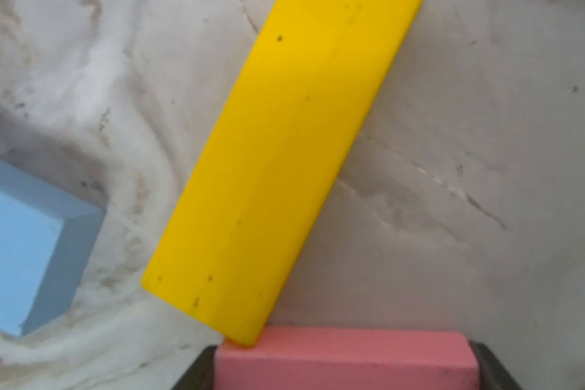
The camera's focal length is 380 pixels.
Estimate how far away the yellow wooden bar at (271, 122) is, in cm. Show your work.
Real span ~ 2.9 cm
Endpoints: (227, 101), (344, 158)
Span in the image = sqrt((344 - 227)**2 + (158 - 101)**2) = 130 px
Distance = focal length * real span / span in the image = 380 * 2.9 / 130 = 8.5 cm
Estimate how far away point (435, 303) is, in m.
0.098
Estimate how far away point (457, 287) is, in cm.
9.8
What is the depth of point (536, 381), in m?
0.097
